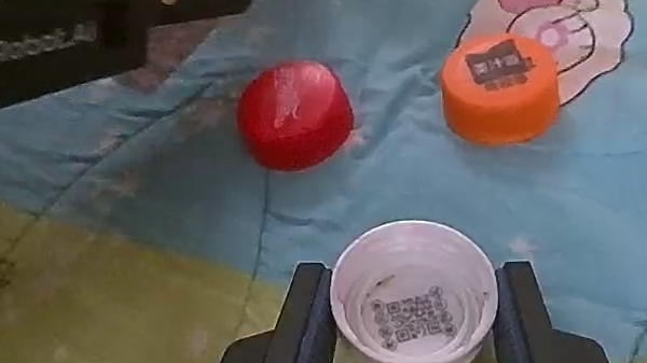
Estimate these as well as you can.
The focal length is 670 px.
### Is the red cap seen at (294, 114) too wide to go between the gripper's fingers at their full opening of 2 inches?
No.

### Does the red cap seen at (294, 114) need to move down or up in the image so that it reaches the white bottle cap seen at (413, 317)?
down

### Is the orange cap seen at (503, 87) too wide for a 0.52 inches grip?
Yes.

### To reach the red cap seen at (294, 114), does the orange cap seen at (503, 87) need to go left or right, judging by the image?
left

